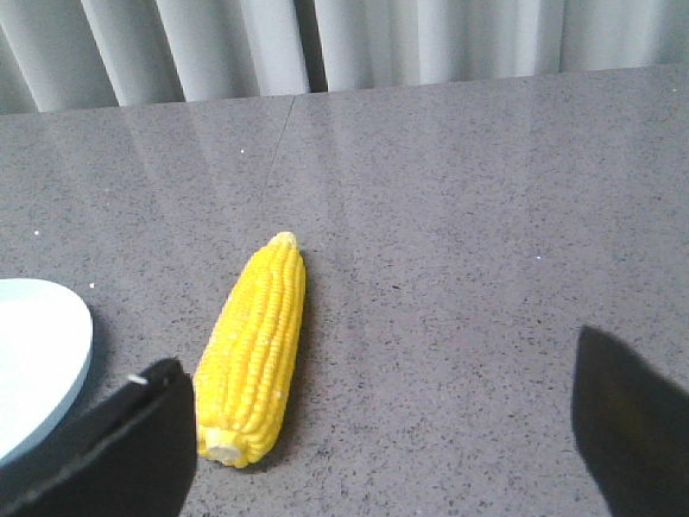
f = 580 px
Operator: If this photo were printed on thin paper and viewed from the printed side, on which side would the plate near 45,321 be: left or right?
(A) left
(B) right
Robot: (A) left
Operator: If someone wants the gripper to back off from the corn, which way, left or right, should they move it in the camera's view?
(A) right
(B) left
Robot: (A) right
